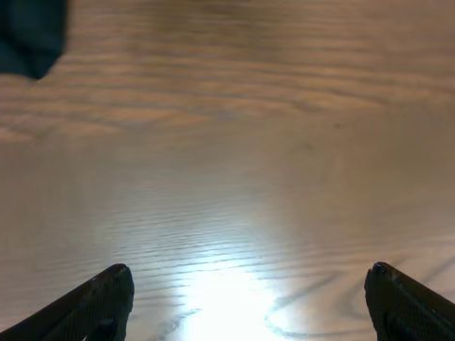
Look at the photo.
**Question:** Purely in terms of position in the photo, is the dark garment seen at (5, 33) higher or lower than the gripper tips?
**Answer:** higher

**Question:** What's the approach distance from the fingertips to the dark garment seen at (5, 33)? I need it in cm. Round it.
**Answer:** about 17 cm

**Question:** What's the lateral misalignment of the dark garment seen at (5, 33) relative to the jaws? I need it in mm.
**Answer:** left 180 mm

